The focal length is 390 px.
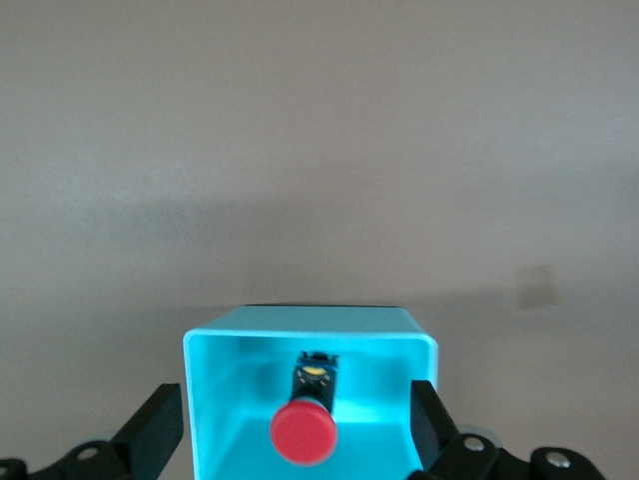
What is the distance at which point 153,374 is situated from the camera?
304 millimetres

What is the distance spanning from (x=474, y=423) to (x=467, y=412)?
0.010 meters

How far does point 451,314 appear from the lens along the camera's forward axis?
0.276m

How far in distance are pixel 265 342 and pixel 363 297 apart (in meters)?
0.082

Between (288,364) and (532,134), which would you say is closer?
(532,134)

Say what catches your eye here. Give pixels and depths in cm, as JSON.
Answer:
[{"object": "bin", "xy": [215, 365], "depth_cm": 25.3}]

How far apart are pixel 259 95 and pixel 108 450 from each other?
22.7 centimetres

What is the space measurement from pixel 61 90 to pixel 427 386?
0.312 metres

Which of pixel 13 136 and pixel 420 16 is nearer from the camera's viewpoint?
pixel 420 16

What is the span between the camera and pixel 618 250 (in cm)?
25.9

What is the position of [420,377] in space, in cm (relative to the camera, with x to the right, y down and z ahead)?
(6.0, 8.1, 23.5)

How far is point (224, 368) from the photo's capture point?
0.266 m

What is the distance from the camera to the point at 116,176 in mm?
284

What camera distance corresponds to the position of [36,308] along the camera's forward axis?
1.001 feet

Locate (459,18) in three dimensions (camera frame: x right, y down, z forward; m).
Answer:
(0.088, -0.145, 0.247)

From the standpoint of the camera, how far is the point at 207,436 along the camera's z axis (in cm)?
24.3

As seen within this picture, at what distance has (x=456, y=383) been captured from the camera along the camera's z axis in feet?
0.928
